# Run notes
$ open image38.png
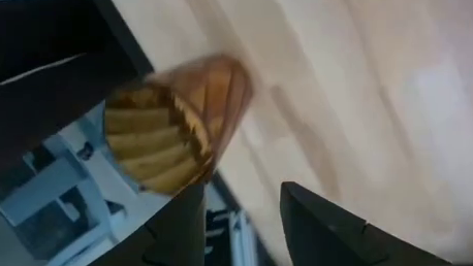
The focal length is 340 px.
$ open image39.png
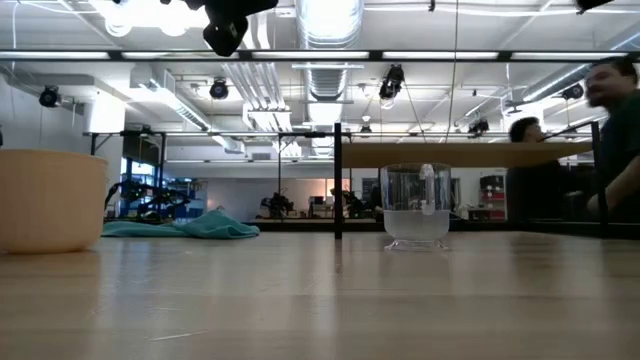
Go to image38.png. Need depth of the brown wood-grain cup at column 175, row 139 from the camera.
Roughly 26.8 centimetres.
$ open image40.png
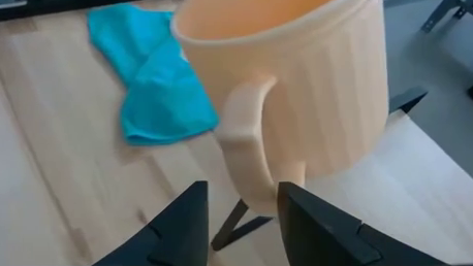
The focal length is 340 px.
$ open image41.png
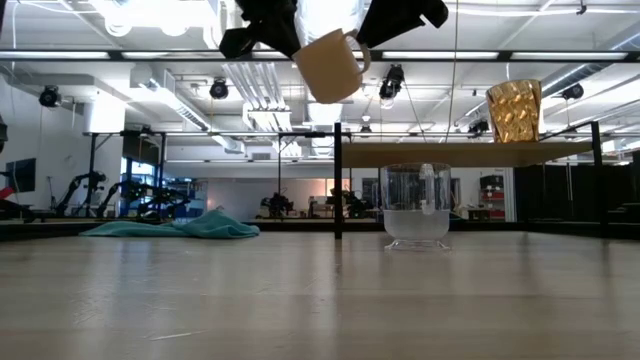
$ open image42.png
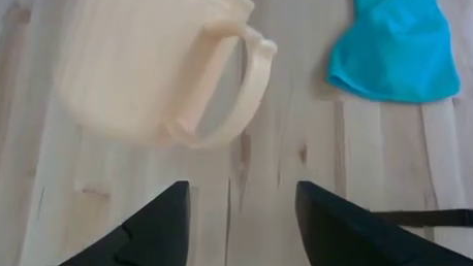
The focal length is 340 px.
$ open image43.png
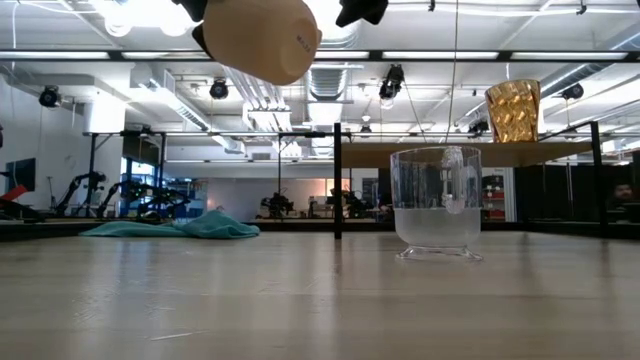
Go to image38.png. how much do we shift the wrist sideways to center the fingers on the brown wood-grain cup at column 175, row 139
Left by 4.6 centimetres.
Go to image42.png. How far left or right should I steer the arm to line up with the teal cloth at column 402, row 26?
Right by 20.5 centimetres.
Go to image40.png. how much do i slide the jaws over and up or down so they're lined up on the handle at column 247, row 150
Left by 0.2 centimetres and up by 1.5 centimetres.
